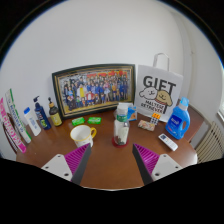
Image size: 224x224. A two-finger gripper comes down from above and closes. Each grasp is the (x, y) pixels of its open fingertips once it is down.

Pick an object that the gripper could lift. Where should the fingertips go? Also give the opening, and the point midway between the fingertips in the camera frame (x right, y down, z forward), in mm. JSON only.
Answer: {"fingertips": [[72, 124], [84, 120]], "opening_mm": 90, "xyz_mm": [-224, 73, 544]}

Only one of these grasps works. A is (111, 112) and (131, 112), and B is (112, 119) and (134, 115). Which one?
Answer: A

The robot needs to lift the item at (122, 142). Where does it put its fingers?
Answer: [[111, 115], [131, 111]]

